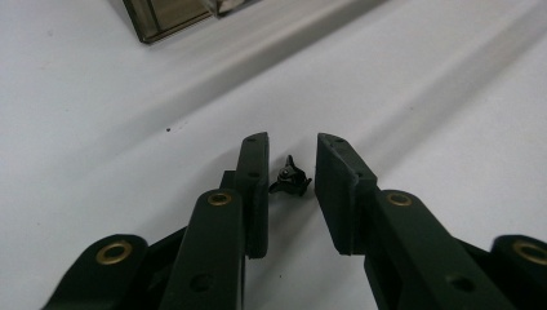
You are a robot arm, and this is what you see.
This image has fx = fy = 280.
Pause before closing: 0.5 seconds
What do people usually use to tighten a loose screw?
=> A screwdriver
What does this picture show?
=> A black gripper is open around a tiny dark object with pointed prongs on a pale surface, with part of a brownish box-like item at the top.
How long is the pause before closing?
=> 0.5 seconds
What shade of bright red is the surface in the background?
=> It isn't red; it's whitish.
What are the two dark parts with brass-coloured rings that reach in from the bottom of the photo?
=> They are the jaws of a gripper.
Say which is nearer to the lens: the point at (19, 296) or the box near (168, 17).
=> the point at (19, 296)
